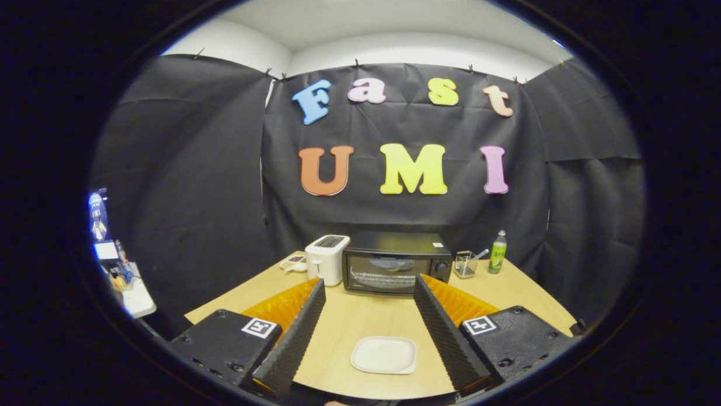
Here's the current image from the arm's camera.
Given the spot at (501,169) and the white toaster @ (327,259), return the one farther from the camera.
the spot at (501,169)

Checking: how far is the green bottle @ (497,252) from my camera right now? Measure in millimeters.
590 millimeters

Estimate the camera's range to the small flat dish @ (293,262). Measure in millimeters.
752 millimeters

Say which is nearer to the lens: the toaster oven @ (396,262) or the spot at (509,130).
the toaster oven @ (396,262)

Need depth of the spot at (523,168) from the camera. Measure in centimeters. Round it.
79 centimeters

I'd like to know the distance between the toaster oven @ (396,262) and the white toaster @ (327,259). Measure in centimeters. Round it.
22 centimeters

